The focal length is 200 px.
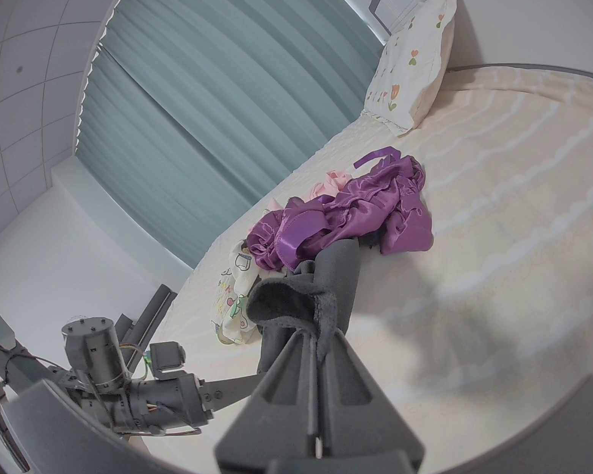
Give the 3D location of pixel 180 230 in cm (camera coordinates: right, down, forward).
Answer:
(-150.7, -6.9, 236.1)

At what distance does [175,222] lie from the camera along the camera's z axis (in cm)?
228.3

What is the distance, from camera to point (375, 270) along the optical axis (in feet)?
0.785

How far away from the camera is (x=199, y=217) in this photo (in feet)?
7.048

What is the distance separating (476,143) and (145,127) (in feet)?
7.858

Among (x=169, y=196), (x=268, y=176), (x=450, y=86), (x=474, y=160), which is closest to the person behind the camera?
(x=474, y=160)

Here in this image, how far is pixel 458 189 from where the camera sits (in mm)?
203

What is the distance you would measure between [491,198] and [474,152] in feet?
0.358

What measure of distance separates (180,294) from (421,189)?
1542 mm

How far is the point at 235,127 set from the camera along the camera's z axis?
142.2cm

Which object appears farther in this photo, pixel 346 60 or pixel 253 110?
pixel 253 110

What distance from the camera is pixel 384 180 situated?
0.916ft

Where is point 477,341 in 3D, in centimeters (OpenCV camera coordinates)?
(13.7, 8.3, 10.4)

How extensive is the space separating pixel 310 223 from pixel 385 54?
99.9 centimetres

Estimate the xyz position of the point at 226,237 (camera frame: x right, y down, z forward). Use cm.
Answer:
(-51.8, 0.4, 141.1)

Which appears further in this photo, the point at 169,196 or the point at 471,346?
the point at 169,196

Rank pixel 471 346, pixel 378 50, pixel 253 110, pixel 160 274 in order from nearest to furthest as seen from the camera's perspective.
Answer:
pixel 471 346
pixel 378 50
pixel 253 110
pixel 160 274

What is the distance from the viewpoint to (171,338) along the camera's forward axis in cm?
74.0

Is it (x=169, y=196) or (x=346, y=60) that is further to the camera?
(x=169, y=196)

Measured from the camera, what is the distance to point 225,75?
115.9cm

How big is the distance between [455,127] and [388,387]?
437 millimetres

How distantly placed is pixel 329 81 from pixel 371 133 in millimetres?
853

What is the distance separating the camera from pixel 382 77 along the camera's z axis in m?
0.630
